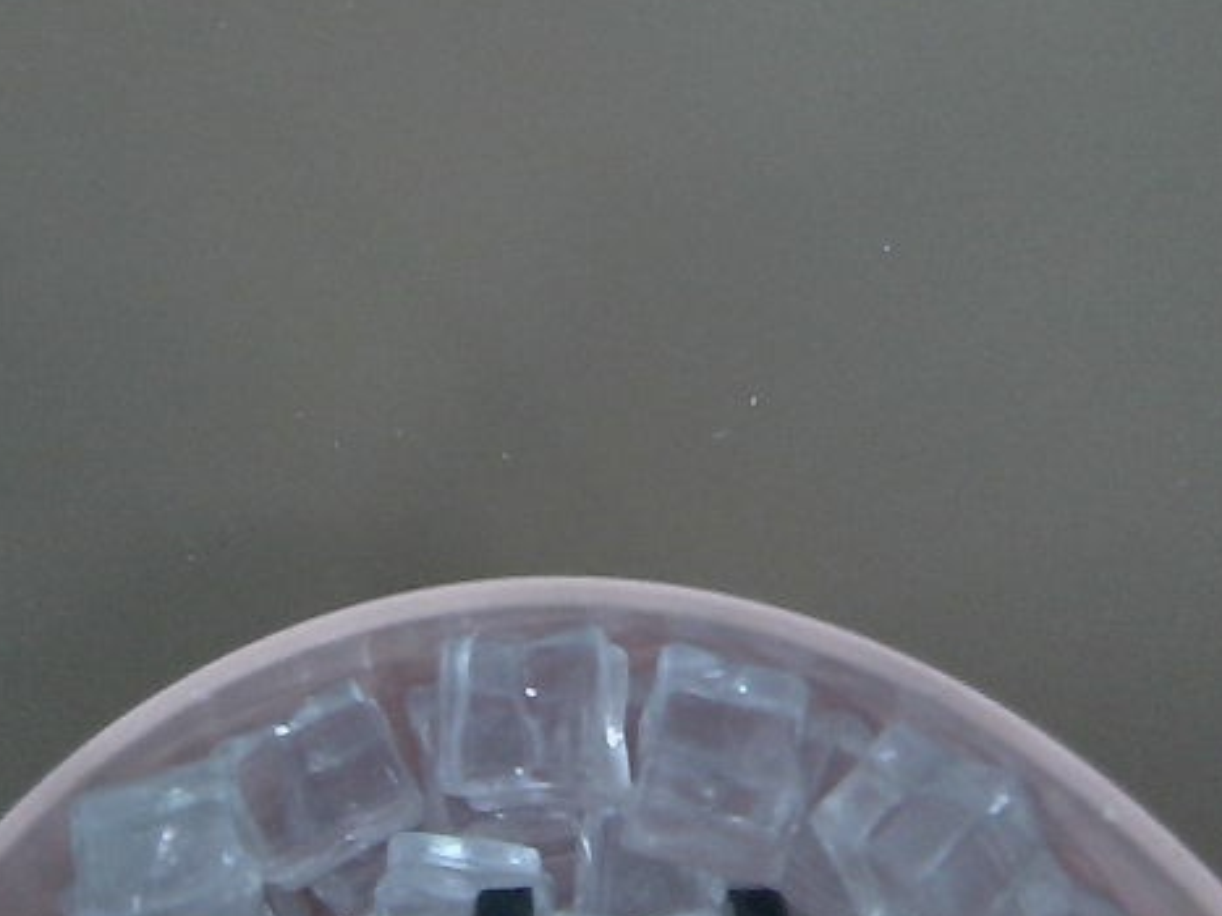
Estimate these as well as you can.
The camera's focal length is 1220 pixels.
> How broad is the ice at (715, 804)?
It's about 2.4 cm across.
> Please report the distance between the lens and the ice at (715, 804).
Roughly 17.6 cm from the viewpoint.
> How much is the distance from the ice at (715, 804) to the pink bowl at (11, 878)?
9.9 cm or so.
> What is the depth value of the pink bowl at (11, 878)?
Somewhere near 16.7 cm.
